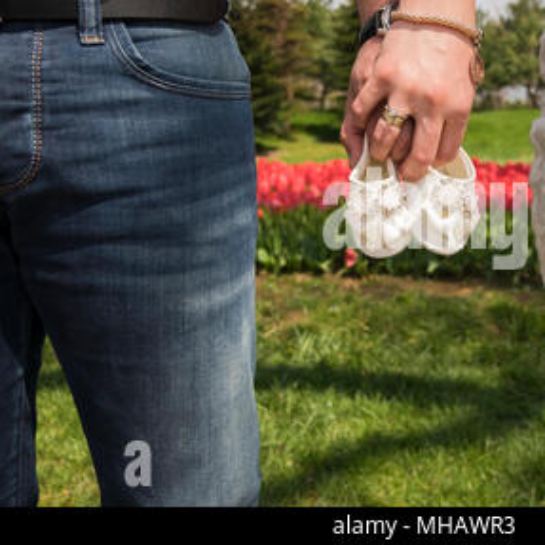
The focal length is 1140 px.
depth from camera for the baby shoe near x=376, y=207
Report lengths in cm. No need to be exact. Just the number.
78
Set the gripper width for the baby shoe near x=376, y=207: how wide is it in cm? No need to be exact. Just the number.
4
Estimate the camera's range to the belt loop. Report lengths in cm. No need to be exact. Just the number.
83
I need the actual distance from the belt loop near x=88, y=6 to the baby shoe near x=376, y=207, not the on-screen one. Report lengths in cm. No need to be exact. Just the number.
26
